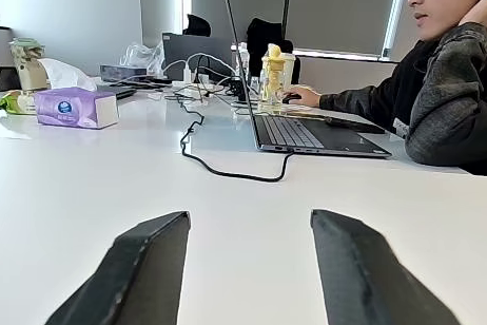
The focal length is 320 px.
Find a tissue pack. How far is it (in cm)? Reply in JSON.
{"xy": [74, 107], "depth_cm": 64.7}
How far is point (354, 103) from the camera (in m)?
1.195
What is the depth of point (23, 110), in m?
0.730
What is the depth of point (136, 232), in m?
0.077
